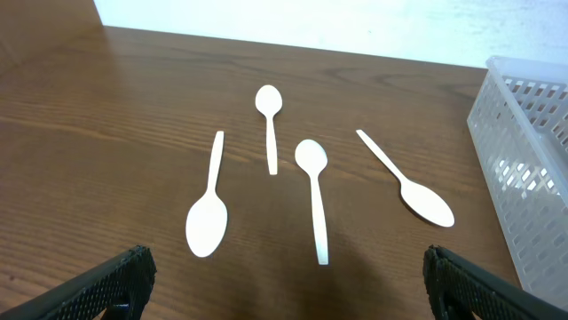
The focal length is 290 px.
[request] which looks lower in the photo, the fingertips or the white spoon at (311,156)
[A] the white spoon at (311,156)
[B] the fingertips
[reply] B
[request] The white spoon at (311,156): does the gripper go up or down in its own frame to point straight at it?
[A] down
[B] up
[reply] A
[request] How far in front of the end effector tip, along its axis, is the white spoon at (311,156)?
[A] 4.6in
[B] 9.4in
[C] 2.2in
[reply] B
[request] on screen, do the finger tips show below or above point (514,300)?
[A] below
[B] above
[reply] B
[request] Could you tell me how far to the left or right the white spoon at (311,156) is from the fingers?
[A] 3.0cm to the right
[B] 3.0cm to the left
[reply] A
